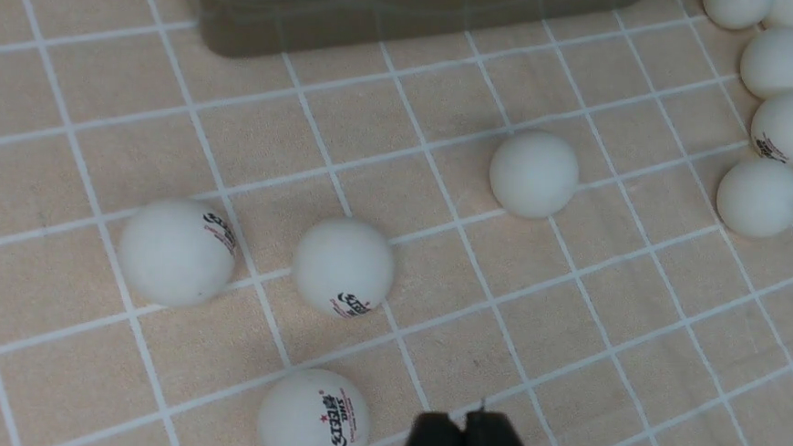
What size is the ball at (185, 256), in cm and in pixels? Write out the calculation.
Actual size ≈ 4.0 cm
Endpoints: (128, 222), (226, 282)
Size in the image = √((226 − 128)² + (282 − 222)²) = 115 px
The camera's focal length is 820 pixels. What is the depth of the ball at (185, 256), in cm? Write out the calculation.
Distance from the camera = focal length × actual size ÷ size in the image = 820 × 4.0 ÷ 115 = 28.5 cm
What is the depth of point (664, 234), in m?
0.421
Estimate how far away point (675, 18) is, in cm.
48.1
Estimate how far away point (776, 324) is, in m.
0.429
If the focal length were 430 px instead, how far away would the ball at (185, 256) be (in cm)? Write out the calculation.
Distance from the camera = focal length × actual size ÷ size in the image = 430 × 4.0 ÷ 115 = 15.0 cm
